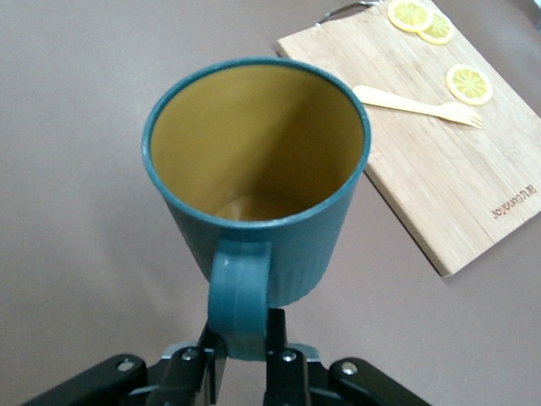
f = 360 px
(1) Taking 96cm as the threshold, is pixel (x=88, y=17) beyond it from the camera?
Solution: no
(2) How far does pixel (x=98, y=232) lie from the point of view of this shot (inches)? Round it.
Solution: About 13in.
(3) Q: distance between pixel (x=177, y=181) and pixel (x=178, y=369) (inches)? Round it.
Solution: It's about 3in.
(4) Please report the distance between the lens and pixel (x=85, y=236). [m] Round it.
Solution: Around 0.33m.
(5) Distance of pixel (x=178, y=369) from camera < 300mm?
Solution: yes
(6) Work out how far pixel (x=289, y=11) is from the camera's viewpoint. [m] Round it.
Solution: Its depth is about 0.47m.
